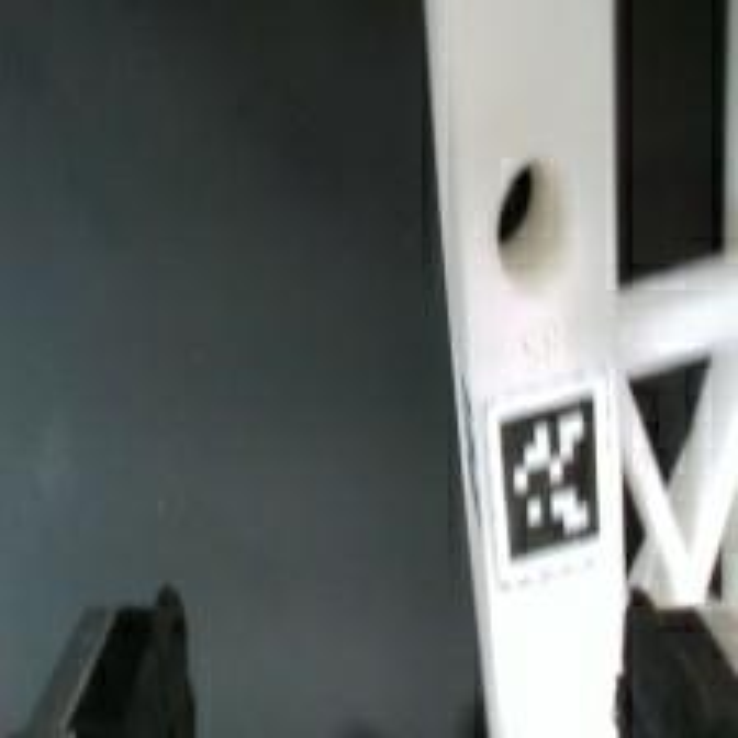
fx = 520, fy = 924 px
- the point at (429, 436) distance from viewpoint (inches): 5.7
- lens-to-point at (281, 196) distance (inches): 5.2
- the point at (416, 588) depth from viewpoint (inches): 6.0
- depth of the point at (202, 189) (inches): 5.2
